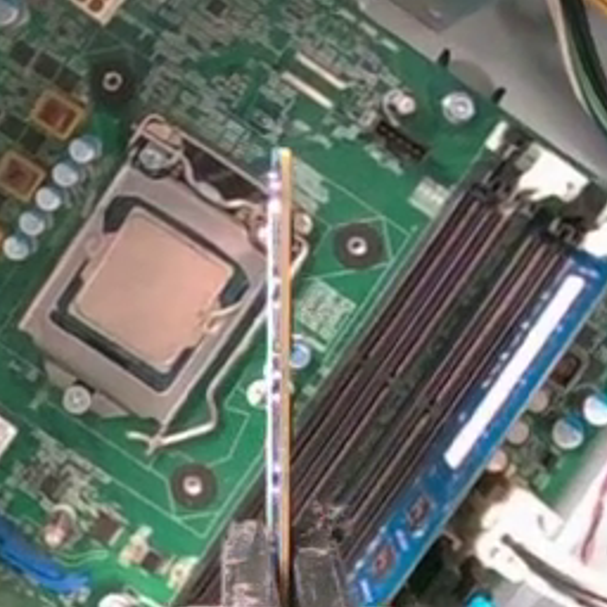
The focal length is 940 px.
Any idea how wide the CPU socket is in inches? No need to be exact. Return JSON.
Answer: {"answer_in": 2}
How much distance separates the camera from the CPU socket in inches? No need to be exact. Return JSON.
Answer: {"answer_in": 9}
